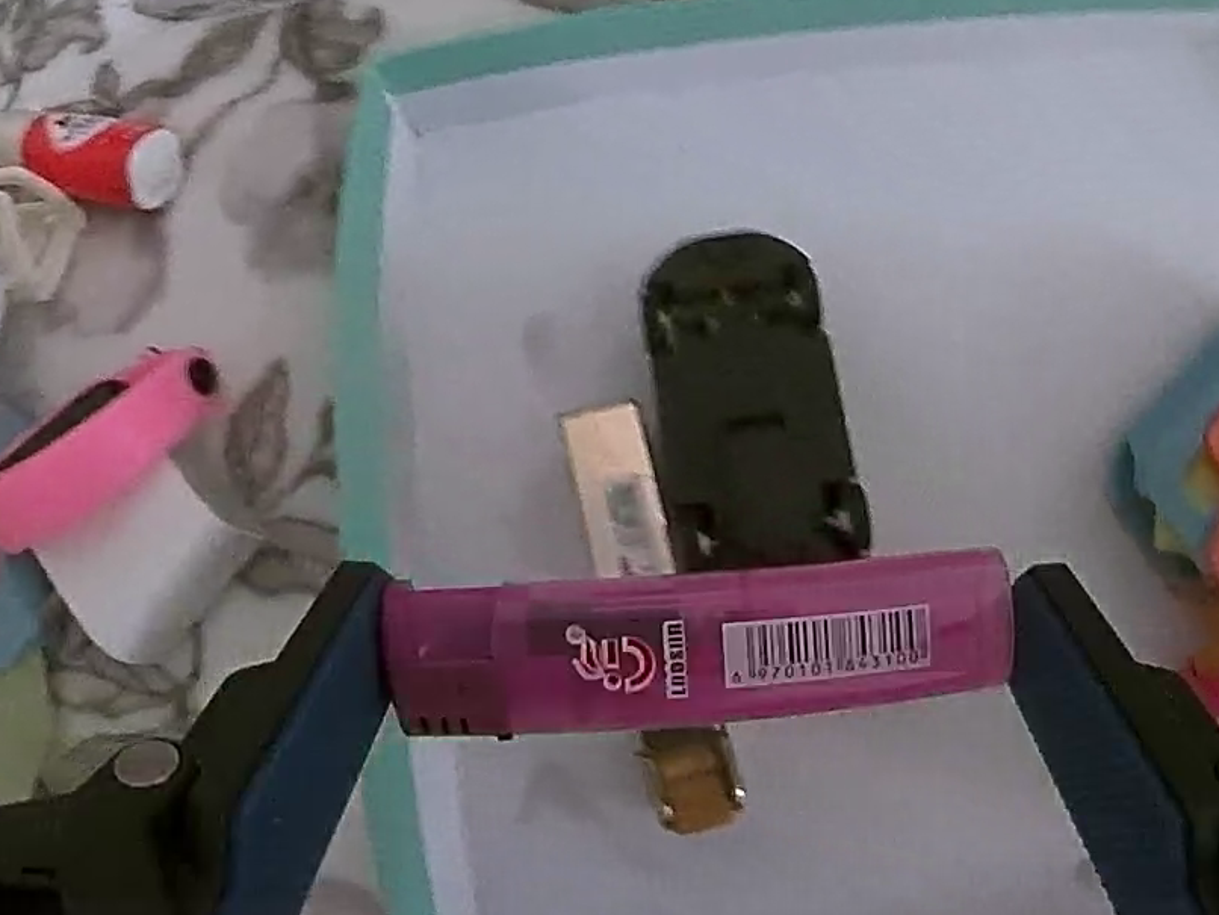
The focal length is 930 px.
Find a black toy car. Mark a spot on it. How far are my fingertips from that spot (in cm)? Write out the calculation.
Where the fingertips would meet: pixel (694, 572), depth ≈ 13.1 cm
Black toy car: pixel (747, 409), depth ≈ 17.1 cm
Forward = object depth - fingertip depth = 17.1 - 13.1 = 4.0 cm
Right of the fingertips ≈ 1.0 cm
Down from the fingertips ≈ -2.0 cm
Total distance = √(forward² + right² + down²) = √(4.0² + 1.0² + (-2.0)²) = 4.6 cm
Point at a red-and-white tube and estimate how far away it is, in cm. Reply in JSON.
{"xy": [105, 155], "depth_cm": 20.6}
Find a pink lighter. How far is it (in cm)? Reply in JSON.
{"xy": [702, 638], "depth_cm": 10.0}
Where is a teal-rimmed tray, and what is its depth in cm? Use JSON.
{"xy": [362, 348], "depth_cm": 17.9}
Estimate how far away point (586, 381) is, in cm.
20.0
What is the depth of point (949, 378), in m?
0.197
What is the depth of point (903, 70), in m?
0.224
